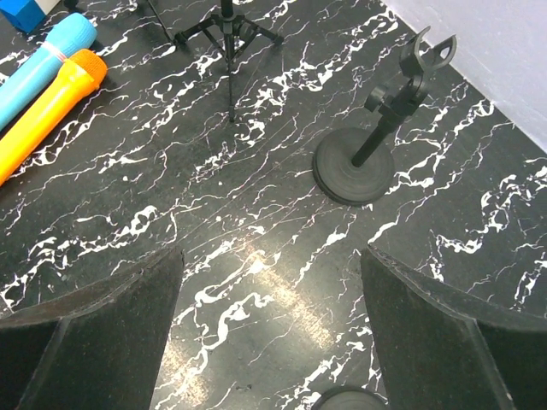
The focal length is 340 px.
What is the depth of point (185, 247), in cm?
42.9
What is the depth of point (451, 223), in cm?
46.7
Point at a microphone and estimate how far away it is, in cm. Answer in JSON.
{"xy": [73, 34], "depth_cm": 45.5}
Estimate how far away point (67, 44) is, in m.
0.45
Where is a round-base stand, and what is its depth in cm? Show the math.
Location: (352, 185)
Opposite edges: (320, 145), (386, 191)
Apparent size = √((386 - 320)² + (191 - 145)²) = 80 px
Actual size ≈ 11.0 cm
Distance from the camera = focal length · actual size / apparent size = 340 · 11.0 / 80 = 46.8 cm
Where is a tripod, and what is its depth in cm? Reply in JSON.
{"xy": [234, 25], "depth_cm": 42.6}
